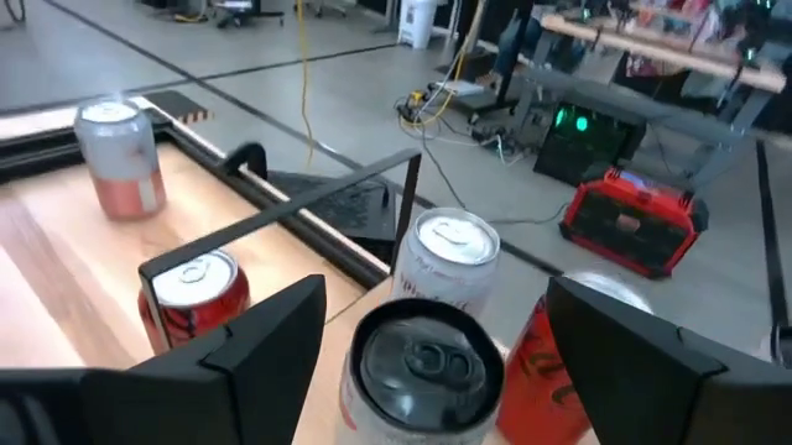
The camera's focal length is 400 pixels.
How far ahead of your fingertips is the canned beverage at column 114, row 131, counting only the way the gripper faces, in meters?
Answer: About 0.303 m along the axis.
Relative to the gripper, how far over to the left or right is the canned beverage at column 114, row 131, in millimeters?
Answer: For the canned beverage at column 114, row 131: 294 mm left.
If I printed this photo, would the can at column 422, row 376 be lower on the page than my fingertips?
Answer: Yes.
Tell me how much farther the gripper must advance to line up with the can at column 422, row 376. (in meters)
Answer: Something like 0.009 m.
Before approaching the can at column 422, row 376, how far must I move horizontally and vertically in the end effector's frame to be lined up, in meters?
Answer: Go 0.004 m left and 0.037 m down.
